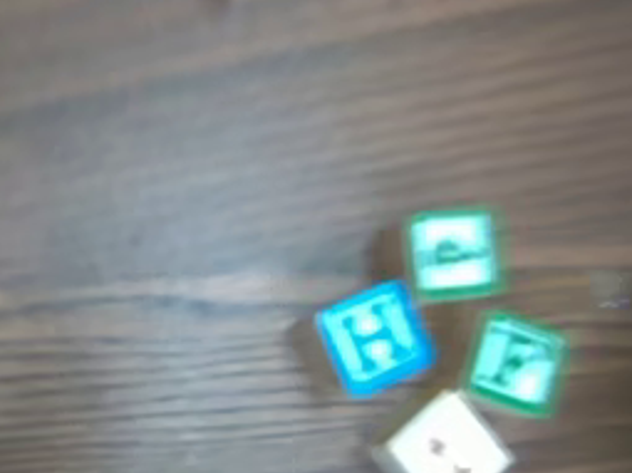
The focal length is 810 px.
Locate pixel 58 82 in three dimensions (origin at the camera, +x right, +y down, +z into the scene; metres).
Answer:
(-0.091, -0.054, 0.281)

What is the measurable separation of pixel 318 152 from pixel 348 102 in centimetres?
2.3

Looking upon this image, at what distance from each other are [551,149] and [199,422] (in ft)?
0.565

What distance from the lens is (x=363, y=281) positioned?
299 mm

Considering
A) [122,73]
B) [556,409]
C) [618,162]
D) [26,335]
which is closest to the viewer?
[26,335]

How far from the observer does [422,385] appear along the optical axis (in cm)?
29.8

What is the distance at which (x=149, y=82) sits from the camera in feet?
0.954

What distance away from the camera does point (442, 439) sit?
10.37 inches

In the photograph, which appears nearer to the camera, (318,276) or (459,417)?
(459,417)

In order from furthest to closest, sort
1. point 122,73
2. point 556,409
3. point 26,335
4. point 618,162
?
point 618,162
point 556,409
point 122,73
point 26,335

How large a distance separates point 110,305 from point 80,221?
31 millimetres

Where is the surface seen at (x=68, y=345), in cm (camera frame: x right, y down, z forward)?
(-8.5, 3.7, 26.5)

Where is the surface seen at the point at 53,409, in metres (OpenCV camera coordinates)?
(-0.089, 0.058, 0.260)

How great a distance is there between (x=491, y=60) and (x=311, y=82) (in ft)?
0.241

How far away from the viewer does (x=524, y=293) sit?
315mm

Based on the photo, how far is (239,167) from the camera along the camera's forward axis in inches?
11.57

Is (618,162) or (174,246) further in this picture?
(618,162)

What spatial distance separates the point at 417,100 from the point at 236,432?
142 mm

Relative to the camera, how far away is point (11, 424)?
0.255m

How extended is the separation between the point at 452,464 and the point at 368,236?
0.287 feet

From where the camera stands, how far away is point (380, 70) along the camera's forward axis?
0.316 metres

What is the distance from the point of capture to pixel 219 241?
0.287m

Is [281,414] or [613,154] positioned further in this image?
[613,154]
